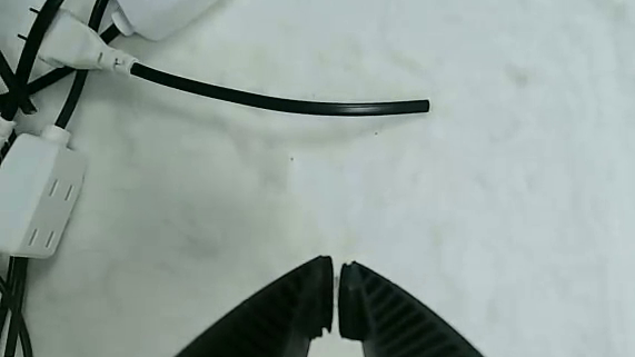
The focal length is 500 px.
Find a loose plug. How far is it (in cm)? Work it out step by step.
Position in the image: (78, 43)
Opposite edges: (46, 31), (110, 70)
Apparent size = √((110 - 46)² + (70 - 31)²) = 75 px
Actual size ≈ 3.2 cm
Distance from the camera = focal length × actual size / apparent size = 500 × 3.2 / 75 = 21.3 cm
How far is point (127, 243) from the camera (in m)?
0.22
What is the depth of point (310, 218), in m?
0.21
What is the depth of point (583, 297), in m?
0.20
